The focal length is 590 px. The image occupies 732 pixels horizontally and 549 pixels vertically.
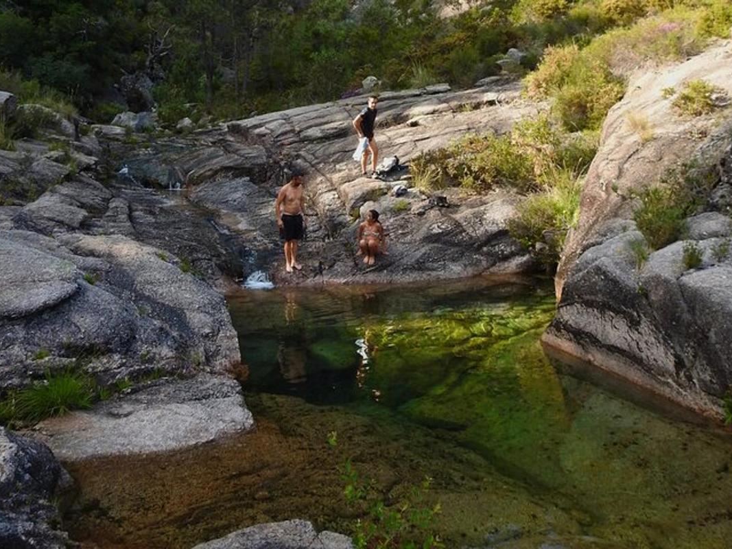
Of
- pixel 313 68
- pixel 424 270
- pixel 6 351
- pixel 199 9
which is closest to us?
pixel 6 351

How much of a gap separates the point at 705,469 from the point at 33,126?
62.2 ft

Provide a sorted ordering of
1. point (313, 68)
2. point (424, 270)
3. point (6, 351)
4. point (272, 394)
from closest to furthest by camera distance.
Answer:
point (6, 351) → point (272, 394) → point (424, 270) → point (313, 68)

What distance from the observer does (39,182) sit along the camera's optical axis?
13090 mm

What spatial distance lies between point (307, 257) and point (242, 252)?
1609mm

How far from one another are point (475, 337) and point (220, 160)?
45.7ft

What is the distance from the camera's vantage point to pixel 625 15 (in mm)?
20335

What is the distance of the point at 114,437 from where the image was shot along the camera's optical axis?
542 cm

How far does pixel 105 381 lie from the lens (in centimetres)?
626

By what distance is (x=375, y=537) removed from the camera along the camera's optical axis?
13.6 ft

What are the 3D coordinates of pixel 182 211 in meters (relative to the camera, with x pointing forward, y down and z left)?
(15.38, -1.66, 4.84)

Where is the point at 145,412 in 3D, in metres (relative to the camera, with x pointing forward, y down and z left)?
(5.86, 1.39, 2.22)

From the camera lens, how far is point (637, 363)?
692 centimetres

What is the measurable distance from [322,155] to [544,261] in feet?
27.6

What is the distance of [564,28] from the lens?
21858mm

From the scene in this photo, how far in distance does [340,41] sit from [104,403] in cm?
3363

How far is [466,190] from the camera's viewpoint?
45.8 feet

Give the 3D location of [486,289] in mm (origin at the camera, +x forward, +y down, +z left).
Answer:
(11268, 281, -2290)

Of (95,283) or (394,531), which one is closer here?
(394,531)

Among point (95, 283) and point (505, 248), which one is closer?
point (95, 283)

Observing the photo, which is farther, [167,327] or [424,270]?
[424,270]

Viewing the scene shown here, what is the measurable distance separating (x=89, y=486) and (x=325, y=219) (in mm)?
10561

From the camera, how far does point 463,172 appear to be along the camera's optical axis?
14.5 metres
